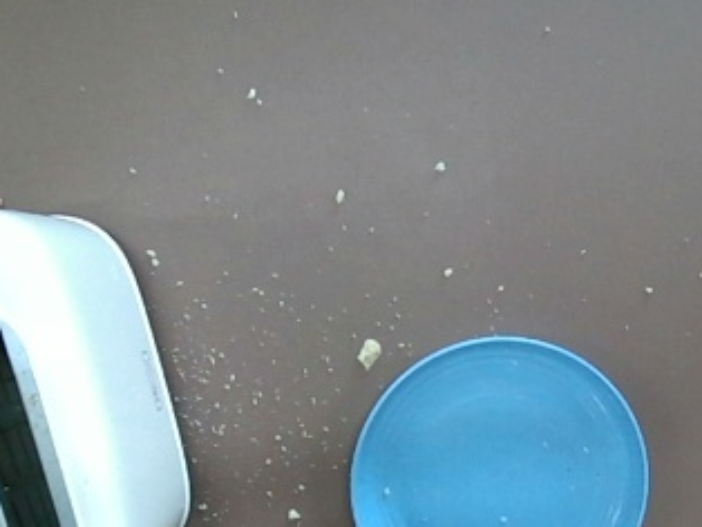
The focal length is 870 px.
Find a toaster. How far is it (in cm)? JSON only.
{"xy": [7, 304], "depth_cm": 41.0}
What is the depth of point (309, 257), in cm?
57.2
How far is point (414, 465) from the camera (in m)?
0.584
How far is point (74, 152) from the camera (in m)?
0.558
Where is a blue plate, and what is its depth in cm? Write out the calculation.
Location: (499, 461)
Opposite edges: (352, 482), (647, 482)
Size in pixels = 647 − 352 = 295 px
Actual size ≈ 19.7 cm
Depth = focal length × actual size / size in pixels = 870 × 19.7 / 295 = 58.1 cm
